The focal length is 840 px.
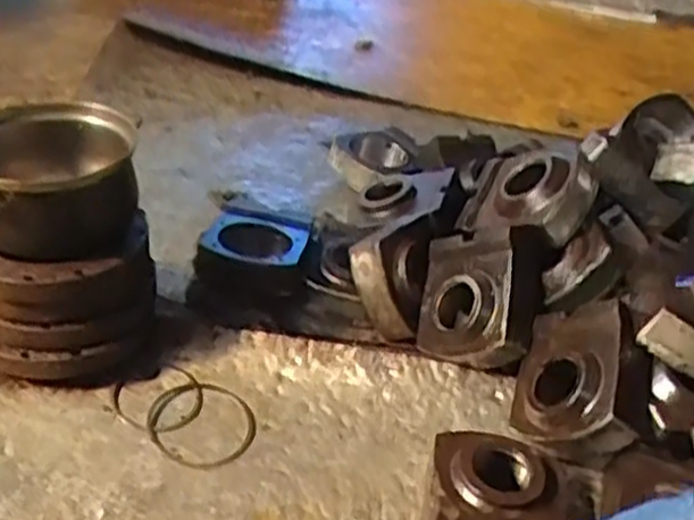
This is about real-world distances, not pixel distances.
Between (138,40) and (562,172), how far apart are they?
4.288 ft

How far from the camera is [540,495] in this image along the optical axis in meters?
1.01

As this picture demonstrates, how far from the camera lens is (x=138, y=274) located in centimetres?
118.9

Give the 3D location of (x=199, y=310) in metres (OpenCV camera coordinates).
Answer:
(-0.240, 0.082, 1.362)

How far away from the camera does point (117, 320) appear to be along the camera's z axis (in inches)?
44.40

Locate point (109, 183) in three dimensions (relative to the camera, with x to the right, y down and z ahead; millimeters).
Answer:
(-313, -101, 1099)

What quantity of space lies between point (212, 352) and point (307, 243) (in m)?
0.29

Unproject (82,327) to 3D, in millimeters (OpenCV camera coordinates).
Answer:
(-352, 90, 1107)

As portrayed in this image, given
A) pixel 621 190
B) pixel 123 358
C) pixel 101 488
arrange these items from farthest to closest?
pixel 621 190 > pixel 123 358 > pixel 101 488

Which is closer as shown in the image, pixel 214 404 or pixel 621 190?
pixel 214 404

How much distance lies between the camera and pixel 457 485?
1020mm

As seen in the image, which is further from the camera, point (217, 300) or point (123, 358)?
point (217, 300)

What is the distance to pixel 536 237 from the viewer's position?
4.185 feet

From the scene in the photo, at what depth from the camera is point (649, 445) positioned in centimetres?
109.5

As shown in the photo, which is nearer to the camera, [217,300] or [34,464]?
[34,464]

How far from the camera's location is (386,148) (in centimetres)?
185.6

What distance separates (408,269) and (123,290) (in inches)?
17.32

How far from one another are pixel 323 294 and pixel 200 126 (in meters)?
0.80

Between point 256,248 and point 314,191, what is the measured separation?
41.9 cm

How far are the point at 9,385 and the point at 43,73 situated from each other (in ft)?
4.16

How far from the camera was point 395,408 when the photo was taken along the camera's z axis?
1198 mm

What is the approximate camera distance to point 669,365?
1.10 m

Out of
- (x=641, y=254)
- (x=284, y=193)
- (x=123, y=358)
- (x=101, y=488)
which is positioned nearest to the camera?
(x=101, y=488)
